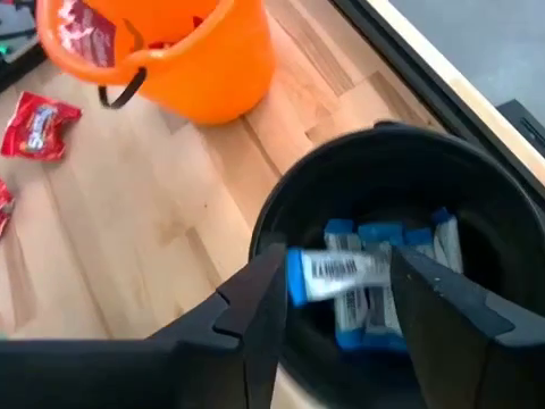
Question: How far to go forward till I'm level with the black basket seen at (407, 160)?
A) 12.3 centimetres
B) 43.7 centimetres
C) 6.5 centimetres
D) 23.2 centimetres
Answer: A

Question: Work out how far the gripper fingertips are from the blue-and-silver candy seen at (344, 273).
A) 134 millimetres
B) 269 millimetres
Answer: A

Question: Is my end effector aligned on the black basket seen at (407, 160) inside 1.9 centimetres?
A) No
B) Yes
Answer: A

